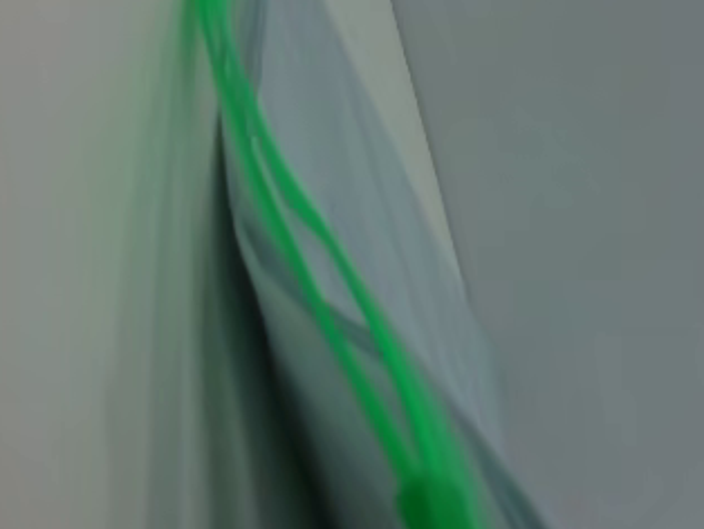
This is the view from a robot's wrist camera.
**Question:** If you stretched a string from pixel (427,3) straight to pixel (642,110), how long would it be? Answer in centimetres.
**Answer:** 10.5 cm

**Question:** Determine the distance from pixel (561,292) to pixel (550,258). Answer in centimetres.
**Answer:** 1.5 cm

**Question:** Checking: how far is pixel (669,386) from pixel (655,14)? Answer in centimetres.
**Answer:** 15.2 cm

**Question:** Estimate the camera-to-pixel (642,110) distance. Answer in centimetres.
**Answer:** 55.4 cm

